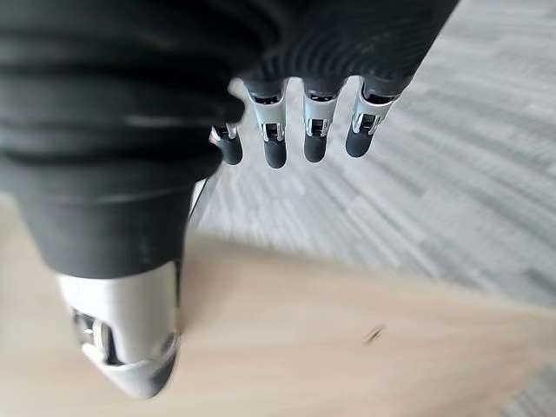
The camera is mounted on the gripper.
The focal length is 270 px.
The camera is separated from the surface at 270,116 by 14.1 cm.
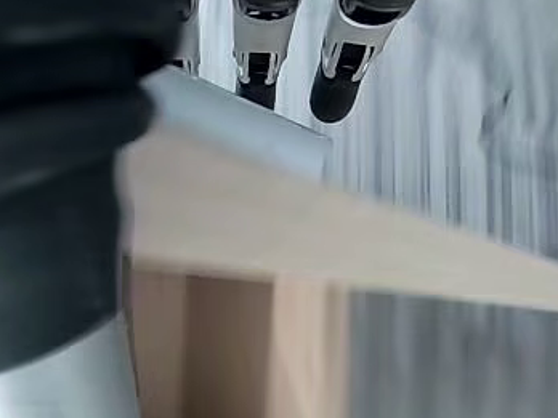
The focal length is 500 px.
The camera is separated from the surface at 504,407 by 69.1 cm.
